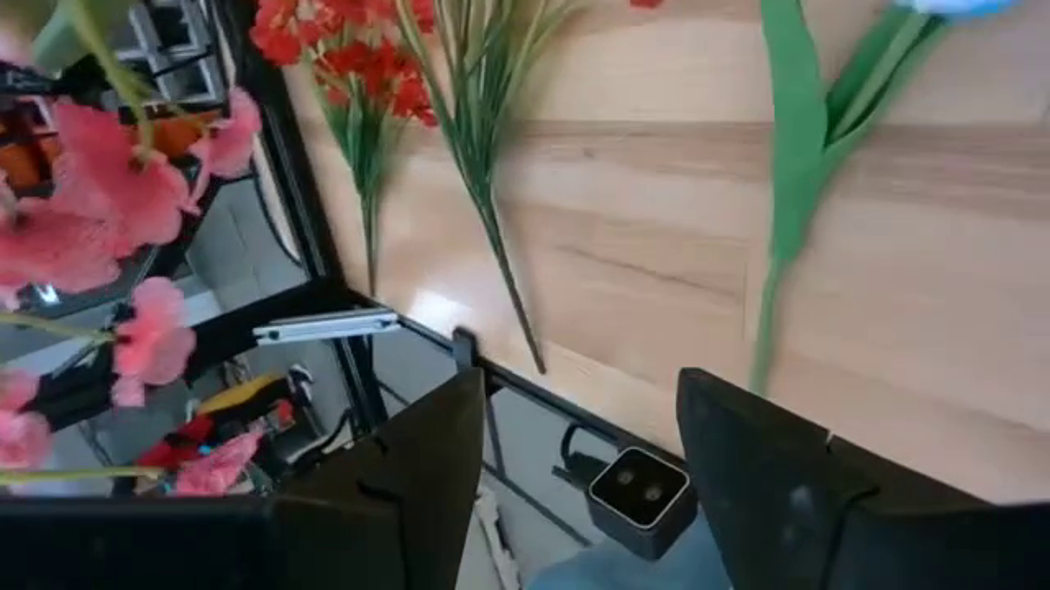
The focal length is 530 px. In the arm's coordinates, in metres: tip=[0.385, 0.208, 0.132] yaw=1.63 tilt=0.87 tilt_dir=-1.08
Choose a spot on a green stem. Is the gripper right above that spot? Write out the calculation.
Green stem: at (913, 25)
Spot straight below the gripper: (844, 186)
Gap right in the picture ≈ 0.000 m
Gap up in the picture ≈ 0.050 m
Picture right, in the arm's axes = (cos(yaw), sin(yaw)) = (cos(1.63), sin(1.63)) = (-0.059, 0.998)
Picture up, in the arm's axes = (-sin(yaw), cos(yaw)) = (-0.998, -0.059)
Move = gap right * picture right + gap up * picture up = 0.000 * (-0.059, 0.998) + 0.050 * (-0.998, -0.059) = (-0.050, -0.003) m
Goal = tip + move = (0.385, 0.208) + (-0.050, -0.003) = (0.335, 0.205) m
Distance to move = sqrt((-0.050)^2 + (-0.003)^2) = 0.050 m
Lined up (within 0.02 m)? 0.050 >= 0.02, so no
